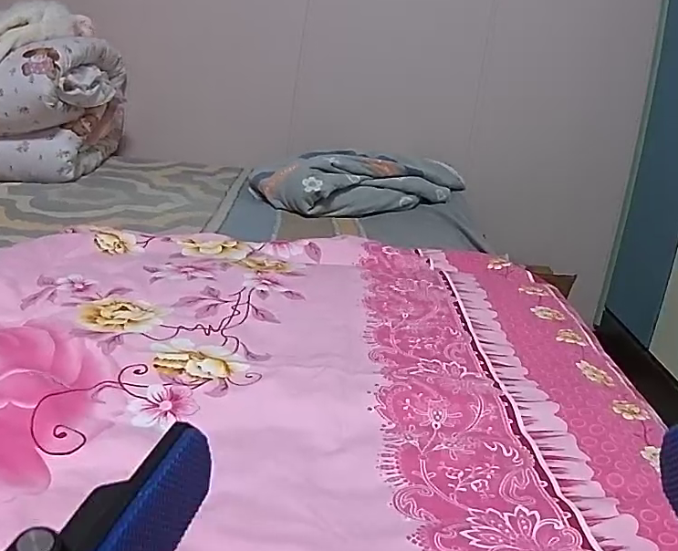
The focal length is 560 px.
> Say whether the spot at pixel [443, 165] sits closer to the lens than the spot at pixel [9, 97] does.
no
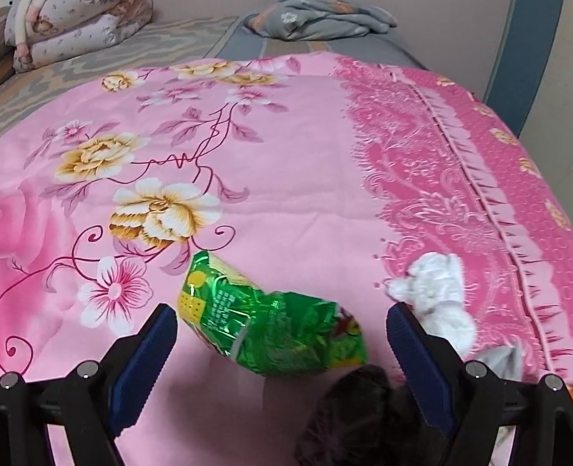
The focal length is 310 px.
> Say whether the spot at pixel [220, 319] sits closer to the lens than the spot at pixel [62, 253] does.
yes
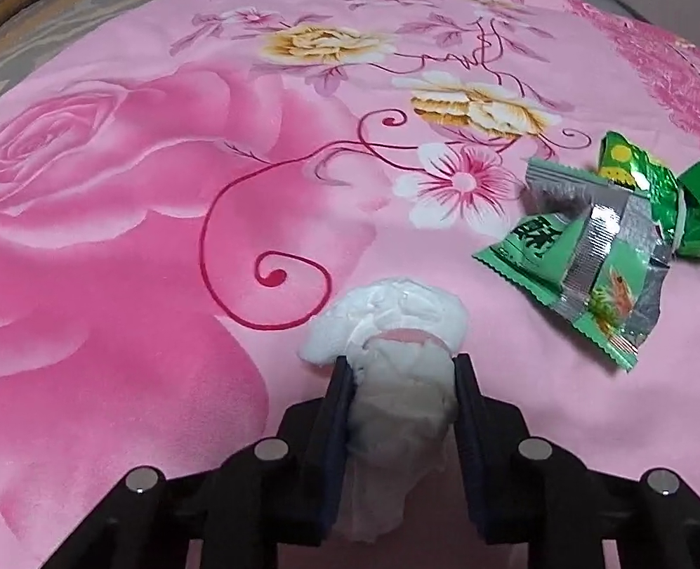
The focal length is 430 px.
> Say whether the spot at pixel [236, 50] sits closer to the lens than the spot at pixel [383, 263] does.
no
